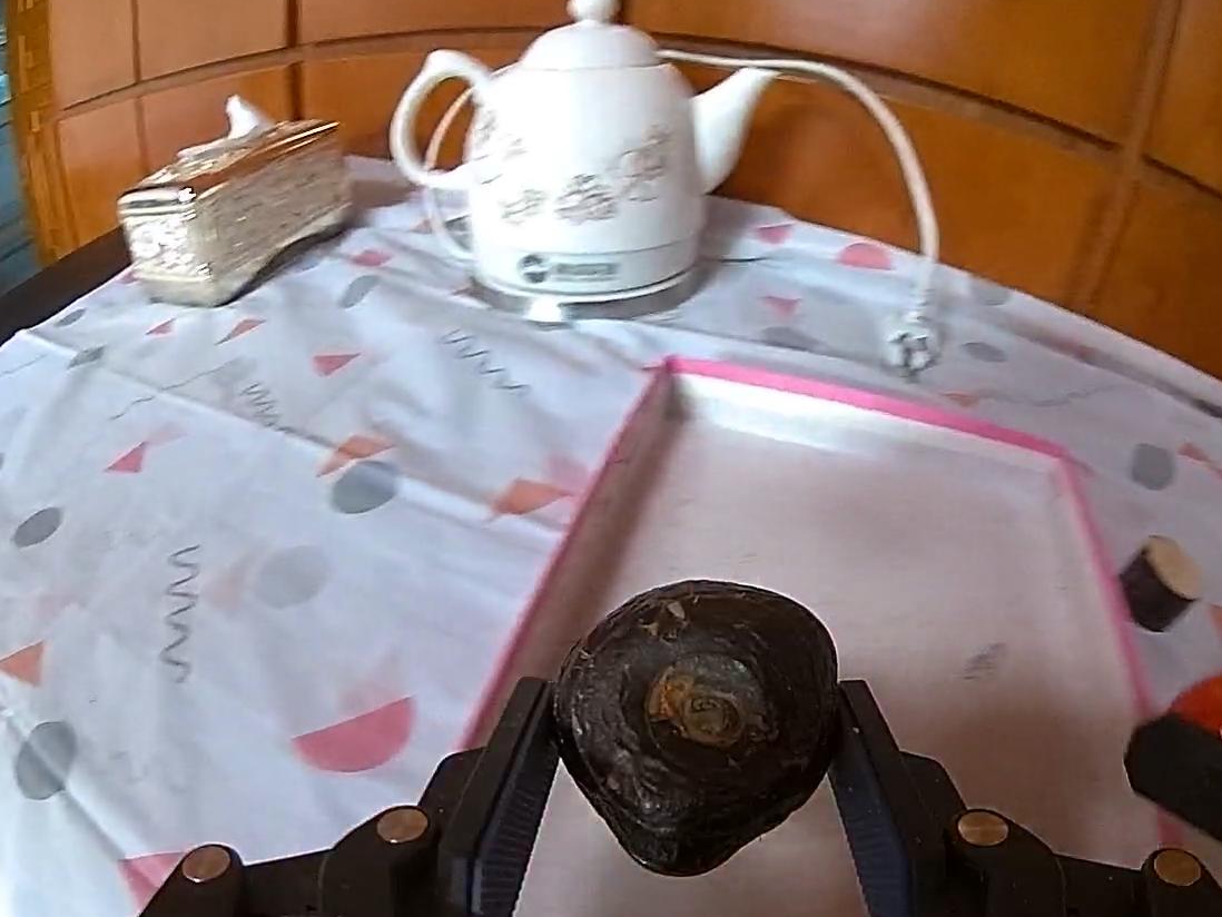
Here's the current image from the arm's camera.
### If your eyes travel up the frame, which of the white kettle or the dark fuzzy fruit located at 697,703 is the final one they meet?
the white kettle

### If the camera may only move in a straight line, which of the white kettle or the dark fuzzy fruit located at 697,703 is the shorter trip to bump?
the dark fuzzy fruit

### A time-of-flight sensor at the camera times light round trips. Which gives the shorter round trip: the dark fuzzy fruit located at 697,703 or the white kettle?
the dark fuzzy fruit

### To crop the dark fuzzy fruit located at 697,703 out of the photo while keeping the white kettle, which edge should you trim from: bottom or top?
bottom

